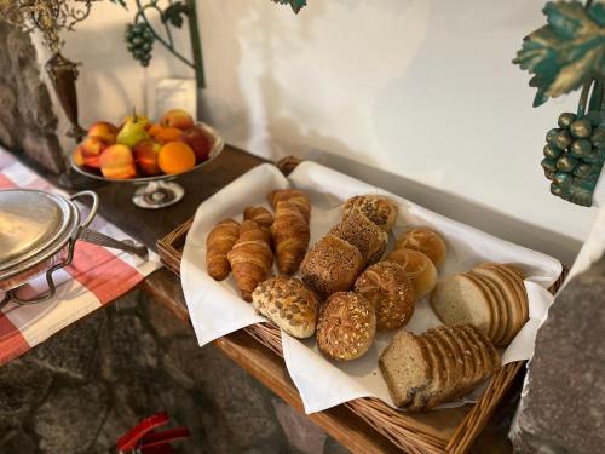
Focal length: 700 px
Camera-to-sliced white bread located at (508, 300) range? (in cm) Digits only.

93.3

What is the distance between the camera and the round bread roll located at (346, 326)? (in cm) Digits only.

89.8

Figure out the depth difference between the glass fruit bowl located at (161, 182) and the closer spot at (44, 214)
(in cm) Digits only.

27.3

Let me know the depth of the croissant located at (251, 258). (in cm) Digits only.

100.5

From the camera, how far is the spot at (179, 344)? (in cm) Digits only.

137.2

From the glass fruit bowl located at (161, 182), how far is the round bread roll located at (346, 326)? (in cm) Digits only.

53.1

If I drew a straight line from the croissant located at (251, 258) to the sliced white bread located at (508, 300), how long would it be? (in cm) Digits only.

36.2

